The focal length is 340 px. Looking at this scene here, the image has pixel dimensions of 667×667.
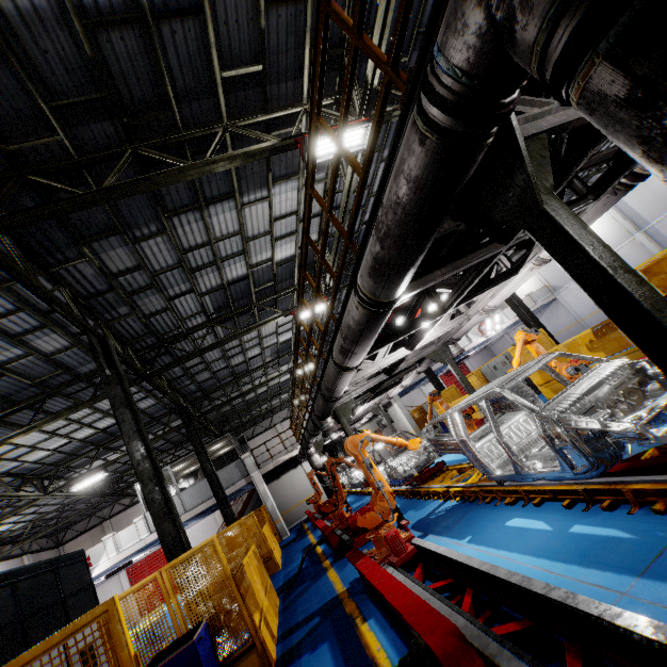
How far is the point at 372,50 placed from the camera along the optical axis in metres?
2.71

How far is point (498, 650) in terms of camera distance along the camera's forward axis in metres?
2.65

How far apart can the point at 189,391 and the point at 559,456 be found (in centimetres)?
1757

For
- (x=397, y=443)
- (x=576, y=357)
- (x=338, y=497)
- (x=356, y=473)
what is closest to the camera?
(x=576, y=357)

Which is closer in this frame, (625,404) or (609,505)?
(609,505)

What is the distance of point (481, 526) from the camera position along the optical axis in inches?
232

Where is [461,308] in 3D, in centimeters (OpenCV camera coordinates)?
(344, -67, 916)

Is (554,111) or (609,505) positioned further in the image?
(609,505)

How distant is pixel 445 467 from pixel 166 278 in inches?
411

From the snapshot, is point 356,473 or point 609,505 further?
point 356,473

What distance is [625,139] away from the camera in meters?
1.24

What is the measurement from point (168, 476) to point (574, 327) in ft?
115

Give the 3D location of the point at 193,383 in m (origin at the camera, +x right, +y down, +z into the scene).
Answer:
(-7.21, 2.55, 17.51)

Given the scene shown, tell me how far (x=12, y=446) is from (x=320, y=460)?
40.5 feet

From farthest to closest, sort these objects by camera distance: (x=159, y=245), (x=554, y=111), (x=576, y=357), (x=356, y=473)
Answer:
(x=356, y=473) > (x=159, y=245) > (x=576, y=357) > (x=554, y=111)

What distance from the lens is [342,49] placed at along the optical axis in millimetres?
7199

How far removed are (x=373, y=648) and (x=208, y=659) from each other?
2534mm

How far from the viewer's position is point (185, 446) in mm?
27303

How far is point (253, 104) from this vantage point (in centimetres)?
724

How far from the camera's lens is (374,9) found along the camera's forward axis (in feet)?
22.7

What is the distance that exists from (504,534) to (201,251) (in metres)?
9.79

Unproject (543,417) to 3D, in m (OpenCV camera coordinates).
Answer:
(2.75, 1.09, 4.46)

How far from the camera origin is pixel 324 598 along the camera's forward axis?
716cm
